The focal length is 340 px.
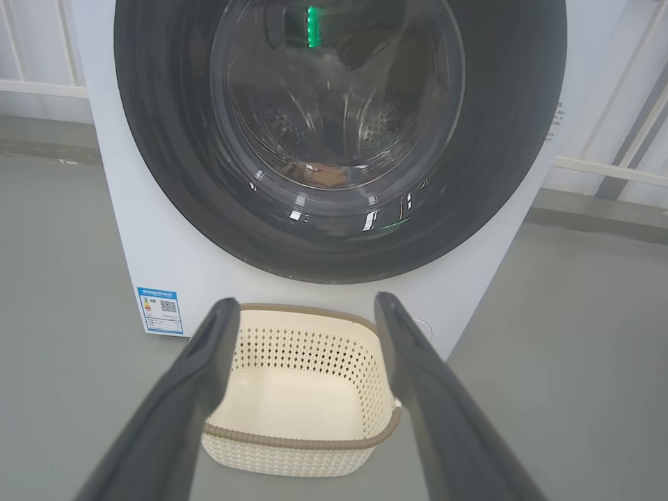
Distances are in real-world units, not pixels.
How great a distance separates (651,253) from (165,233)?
1609 millimetres

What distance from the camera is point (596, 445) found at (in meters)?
0.57

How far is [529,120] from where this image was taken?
0.37 metres

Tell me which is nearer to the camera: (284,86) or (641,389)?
(284,86)

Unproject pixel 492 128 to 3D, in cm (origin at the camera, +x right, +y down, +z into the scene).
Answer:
(17.8, -13.7, 38.4)

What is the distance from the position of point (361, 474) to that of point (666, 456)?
0.53 m

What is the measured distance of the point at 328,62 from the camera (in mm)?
380

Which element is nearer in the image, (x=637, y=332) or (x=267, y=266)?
(x=267, y=266)

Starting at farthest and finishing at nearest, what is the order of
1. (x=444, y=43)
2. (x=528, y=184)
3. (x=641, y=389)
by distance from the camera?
(x=641, y=389) > (x=528, y=184) > (x=444, y=43)

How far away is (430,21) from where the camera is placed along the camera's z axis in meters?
0.34

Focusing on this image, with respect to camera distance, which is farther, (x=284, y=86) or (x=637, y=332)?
(x=637, y=332)

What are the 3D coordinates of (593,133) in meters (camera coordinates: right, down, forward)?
(0.948, -0.426, 1.245)

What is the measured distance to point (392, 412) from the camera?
1.404 ft

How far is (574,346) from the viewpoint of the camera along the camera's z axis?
77.3 centimetres

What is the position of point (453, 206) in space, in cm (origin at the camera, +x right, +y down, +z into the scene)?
(14.9, -5.5, 43.1)

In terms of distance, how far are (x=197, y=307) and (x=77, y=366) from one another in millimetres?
223

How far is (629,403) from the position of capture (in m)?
0.66

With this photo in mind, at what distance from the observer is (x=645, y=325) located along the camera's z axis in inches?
34.69

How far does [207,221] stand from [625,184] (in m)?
1.70

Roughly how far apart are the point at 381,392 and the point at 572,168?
1.28 metres

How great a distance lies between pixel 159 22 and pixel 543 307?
97.5 cm

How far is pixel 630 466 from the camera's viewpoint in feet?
1.80

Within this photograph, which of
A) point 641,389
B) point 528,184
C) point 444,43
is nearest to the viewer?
point 444,43
